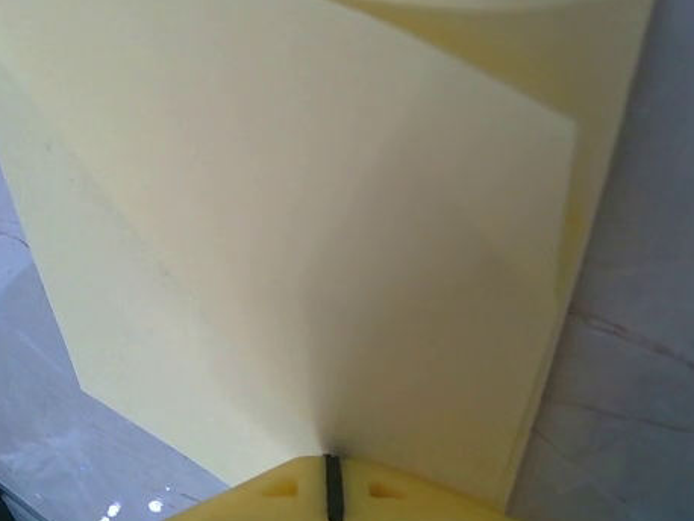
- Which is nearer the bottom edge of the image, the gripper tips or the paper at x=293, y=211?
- the gripper tips
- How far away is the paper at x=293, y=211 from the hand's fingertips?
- about 0.048 meters
